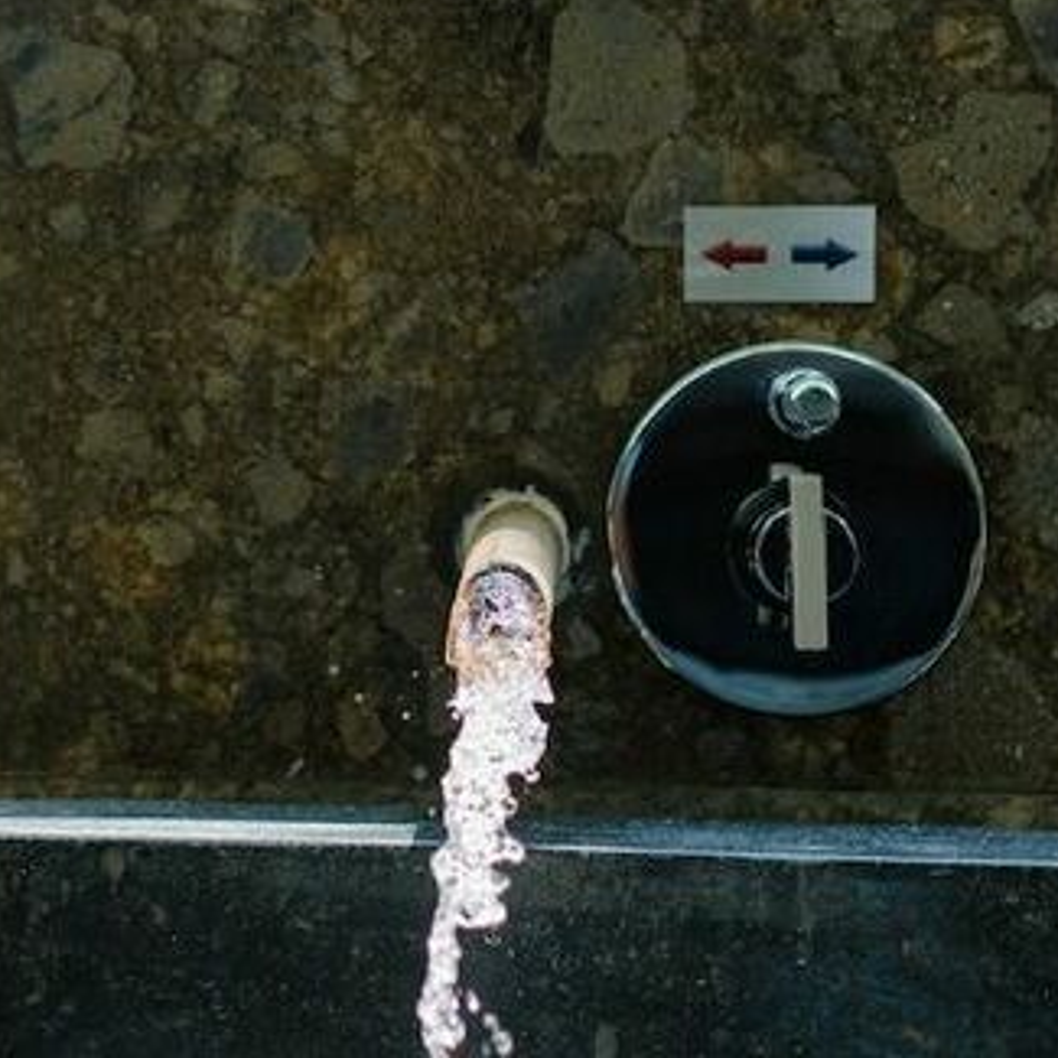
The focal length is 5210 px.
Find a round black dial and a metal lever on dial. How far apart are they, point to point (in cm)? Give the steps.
Round black dial: pixel (795, 529), depth ≈ 236.8 cm
Metal lever on dial: pixel (805, 558), depth ≈ 236.4 cm
Offset in the image plane ≈ 1.4 cm
Depth offset = 236.8 − 236.4 = 0.4 cm
Straight-line distance = √(offset in the image plane² + depth offset²) = √(1.4² + 0.4²) = 1.5 cm
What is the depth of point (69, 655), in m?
2.488
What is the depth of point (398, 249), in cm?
245.5
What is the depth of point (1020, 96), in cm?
242.5
